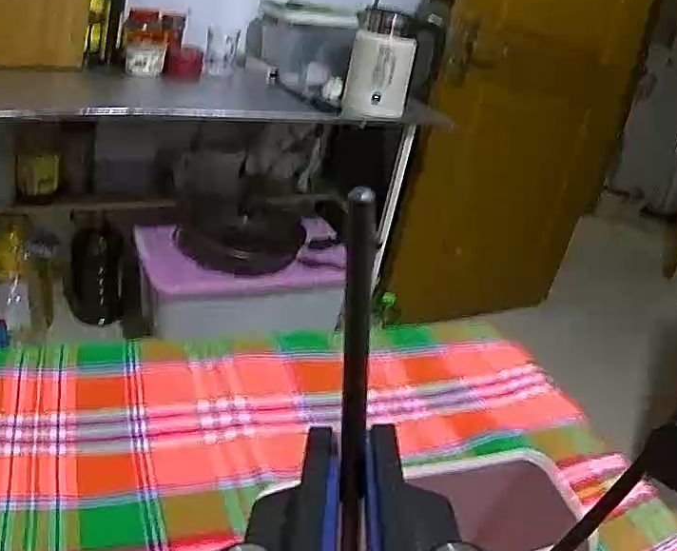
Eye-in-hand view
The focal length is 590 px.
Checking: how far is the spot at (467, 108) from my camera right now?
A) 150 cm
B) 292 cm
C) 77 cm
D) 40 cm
A
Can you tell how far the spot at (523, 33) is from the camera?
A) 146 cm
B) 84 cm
A
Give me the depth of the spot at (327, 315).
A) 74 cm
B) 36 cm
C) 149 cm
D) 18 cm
C
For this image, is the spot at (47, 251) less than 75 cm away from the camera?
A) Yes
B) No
B
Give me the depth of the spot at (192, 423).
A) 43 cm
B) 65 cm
A
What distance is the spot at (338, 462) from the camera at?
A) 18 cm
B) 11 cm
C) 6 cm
B
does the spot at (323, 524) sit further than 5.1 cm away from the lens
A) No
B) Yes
B
